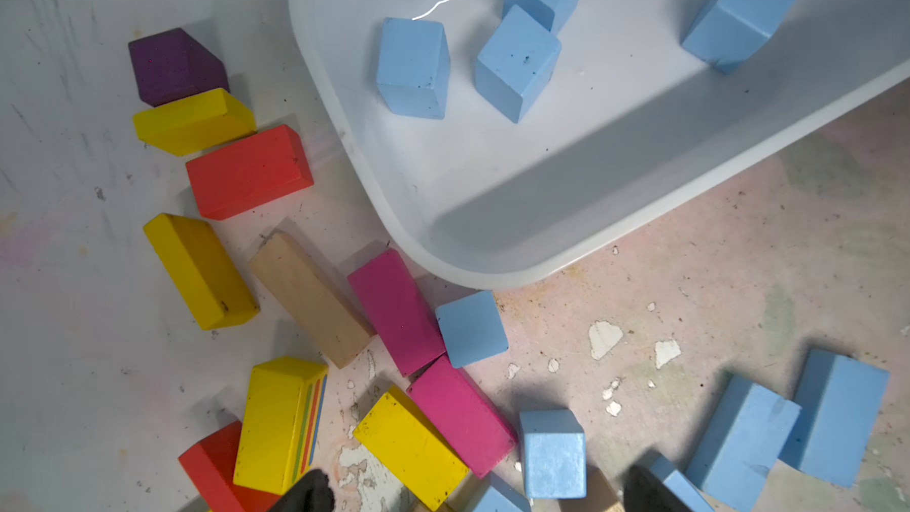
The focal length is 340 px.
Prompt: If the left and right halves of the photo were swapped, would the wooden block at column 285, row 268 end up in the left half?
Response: No

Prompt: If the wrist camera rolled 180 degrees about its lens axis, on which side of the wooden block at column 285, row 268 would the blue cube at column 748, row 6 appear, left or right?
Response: Left

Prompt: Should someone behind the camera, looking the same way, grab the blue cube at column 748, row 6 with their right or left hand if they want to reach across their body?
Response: Left

